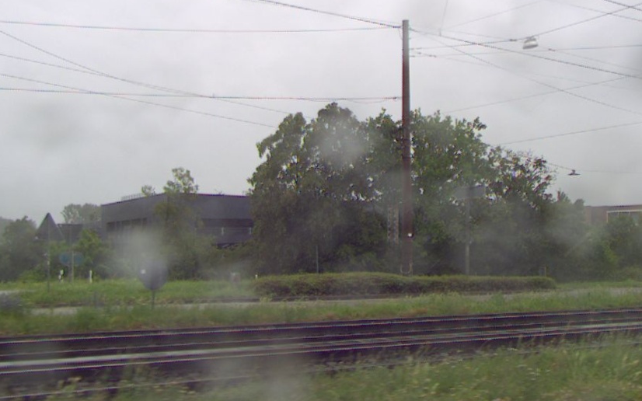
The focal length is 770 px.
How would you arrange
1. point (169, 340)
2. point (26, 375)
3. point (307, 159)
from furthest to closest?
point (307, 159)
point (169, 340)
point (26, 375)

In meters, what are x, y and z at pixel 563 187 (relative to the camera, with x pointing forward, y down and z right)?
(55.81, -0.86, 17.44)

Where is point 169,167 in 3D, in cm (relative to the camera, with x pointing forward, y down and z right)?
(6090, -254, -1213)

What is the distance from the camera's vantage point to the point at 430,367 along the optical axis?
719 cm

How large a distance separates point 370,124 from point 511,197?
11.6 meters

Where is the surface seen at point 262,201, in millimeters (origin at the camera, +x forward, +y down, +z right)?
(49841, 112, -3866)

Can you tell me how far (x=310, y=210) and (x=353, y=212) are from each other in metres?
3.94

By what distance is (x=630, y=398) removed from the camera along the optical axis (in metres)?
6.79

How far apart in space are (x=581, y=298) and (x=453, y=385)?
46.0 feet

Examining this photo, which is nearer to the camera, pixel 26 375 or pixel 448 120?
pixel 26 375

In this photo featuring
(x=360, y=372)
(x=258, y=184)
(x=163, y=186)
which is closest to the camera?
(x=360, y=372)

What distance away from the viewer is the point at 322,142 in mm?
49543

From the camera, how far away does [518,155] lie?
54803 millimetres

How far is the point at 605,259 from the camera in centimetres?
5549

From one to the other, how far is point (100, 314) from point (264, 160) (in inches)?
1524

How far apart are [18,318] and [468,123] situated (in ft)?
158

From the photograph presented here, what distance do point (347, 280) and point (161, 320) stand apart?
17493 millimetres

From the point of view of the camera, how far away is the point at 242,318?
13.9 meters

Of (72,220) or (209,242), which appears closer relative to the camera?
(72,220)

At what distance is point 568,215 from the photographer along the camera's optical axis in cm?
5253

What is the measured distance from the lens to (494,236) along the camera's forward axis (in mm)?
52054

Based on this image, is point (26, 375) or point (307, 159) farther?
point (307, 159)

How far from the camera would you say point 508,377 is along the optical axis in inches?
258
